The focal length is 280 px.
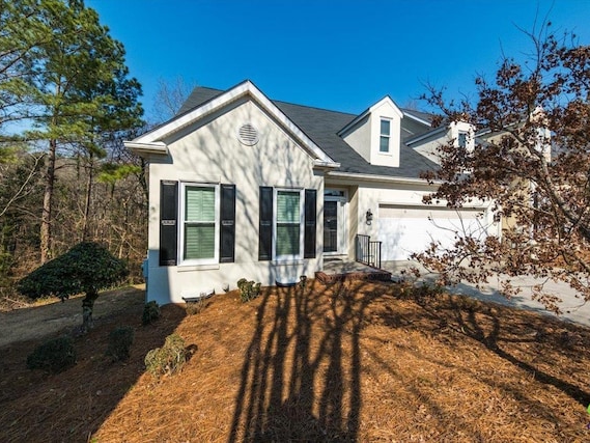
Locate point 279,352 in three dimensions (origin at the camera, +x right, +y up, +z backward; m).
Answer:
(-0.20, -1.75, -3.77)

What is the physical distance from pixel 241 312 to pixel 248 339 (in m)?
1.16

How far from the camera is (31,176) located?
11.0 meters

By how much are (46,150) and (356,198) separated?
38.0ft

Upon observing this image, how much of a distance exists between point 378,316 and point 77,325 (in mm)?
6462

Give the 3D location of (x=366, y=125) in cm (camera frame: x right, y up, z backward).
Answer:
(276, 369, -1058)

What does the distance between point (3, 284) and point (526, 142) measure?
45.6 feet

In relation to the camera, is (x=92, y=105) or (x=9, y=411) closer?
(x=9, y=411)

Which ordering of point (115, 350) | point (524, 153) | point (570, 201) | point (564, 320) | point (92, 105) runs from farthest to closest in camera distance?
point (92, 105), point (564, 320), point (115, 350), point (524, 153), point (570, 201)

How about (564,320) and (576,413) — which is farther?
(564,320)

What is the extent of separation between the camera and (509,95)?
2.98m

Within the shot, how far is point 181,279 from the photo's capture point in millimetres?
6270

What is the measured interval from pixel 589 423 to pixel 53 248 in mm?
15322

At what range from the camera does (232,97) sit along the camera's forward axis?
21.2ft

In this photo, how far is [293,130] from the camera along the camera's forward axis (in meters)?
6.94

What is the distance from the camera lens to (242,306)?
5.64 metres

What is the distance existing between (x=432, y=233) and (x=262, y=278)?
7.66 meters

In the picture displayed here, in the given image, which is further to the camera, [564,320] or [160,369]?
[564,320]

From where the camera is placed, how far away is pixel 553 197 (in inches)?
103

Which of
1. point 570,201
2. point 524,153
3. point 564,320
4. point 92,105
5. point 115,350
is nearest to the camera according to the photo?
point 570,201

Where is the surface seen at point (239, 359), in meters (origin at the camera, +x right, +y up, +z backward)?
(-0.71, -1.78, -3.66)

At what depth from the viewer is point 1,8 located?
859cm

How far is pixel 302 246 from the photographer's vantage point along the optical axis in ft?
23.6
